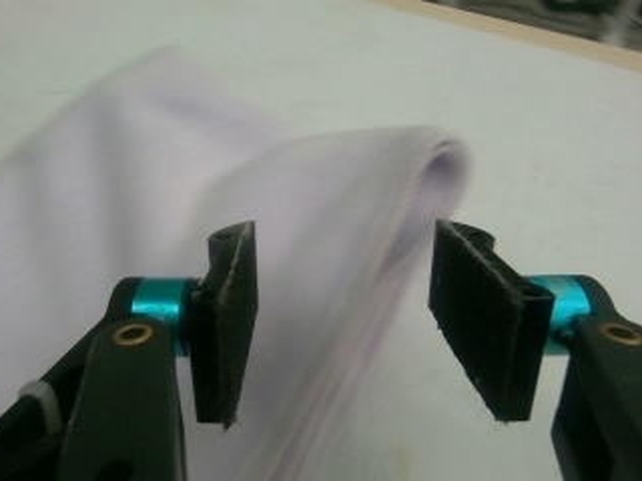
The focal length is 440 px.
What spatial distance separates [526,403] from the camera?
8.0 cm

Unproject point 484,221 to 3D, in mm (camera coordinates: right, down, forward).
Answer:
(78, -9, 212)

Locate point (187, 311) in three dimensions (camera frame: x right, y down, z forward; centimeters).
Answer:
(-2.3, 1.2, 7.4)

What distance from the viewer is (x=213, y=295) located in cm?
7.4

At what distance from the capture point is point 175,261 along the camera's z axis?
0.616 feet

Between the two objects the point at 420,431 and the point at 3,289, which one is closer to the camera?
the point at 420,431

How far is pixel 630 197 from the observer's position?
227 mm

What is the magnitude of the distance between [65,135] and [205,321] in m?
0.221

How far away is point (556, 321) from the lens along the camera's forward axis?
7.7 centimetres

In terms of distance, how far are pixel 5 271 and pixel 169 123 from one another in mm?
117

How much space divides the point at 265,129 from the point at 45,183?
11.9cm

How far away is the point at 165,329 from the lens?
2.64 inches

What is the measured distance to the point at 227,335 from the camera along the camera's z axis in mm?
77

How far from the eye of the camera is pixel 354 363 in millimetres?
162

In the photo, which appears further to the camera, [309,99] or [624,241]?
[309,99]

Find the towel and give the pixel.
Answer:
[348, 229]

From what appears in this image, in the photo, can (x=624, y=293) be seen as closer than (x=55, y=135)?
Yes

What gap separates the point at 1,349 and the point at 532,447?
0.194m
